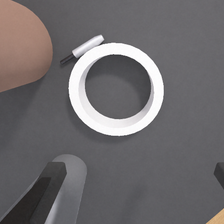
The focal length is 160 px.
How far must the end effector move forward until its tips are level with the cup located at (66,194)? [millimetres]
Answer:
34 millimetres
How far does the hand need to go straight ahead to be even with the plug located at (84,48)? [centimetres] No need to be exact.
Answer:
9 centimetres
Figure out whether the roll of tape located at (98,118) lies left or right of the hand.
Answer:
left
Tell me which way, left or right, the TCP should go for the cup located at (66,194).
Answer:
left
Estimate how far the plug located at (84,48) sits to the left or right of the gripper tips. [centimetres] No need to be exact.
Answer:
5 centimetres left
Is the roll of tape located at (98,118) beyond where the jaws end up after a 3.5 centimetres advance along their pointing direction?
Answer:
yep
